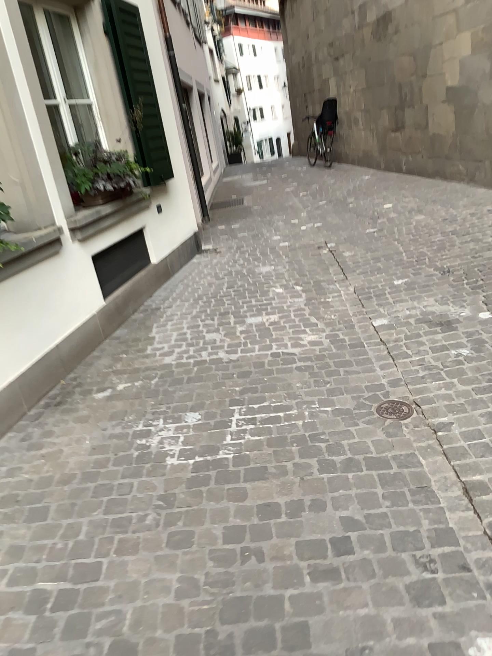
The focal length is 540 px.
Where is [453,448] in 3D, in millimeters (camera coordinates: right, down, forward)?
(873, 517, 2287)

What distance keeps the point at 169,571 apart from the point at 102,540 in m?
0.32

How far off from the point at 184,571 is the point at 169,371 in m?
1.61

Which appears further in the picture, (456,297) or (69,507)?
(456,297)

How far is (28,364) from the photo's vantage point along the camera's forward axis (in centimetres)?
310

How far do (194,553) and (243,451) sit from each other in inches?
24.4

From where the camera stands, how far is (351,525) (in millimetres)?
1947

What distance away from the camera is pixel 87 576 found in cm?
186

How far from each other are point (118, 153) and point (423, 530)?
3581 mm

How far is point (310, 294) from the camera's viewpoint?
4.32 m

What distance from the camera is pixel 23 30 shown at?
135 inches

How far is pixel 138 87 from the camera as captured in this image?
15.9ft

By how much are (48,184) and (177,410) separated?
5.63 feet

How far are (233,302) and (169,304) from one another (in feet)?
1.85

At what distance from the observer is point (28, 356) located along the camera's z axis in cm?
312

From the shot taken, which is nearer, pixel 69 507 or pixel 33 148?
pixel 69 507

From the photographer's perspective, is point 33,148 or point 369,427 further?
point 33,148

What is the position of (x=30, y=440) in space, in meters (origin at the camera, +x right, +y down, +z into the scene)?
(-1.09, 0.58, 2.73)

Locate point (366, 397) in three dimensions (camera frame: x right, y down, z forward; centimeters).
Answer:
(61, 36, 276)

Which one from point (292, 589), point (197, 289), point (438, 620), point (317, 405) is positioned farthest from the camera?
point (197, 289)

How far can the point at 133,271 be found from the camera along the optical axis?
4.66 metres

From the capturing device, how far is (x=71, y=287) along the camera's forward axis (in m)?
3.62

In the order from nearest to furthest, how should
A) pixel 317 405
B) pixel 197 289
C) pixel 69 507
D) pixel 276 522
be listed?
1. pixel 276 522
2. pixel 69 507
3. pixel 317 405
4. pixel 197 289
